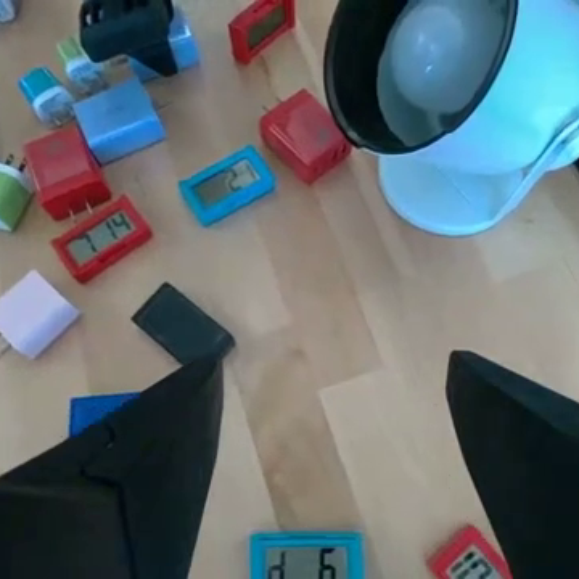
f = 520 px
To slide the blue block at <121, 126> to the horizontal centre of the photo, which way should it move, left or right?
(A) left
(B) right
-> B
Which side of the image is free of the blue block at <121, 126>, right or left?
(A) right
(B) left
-> A
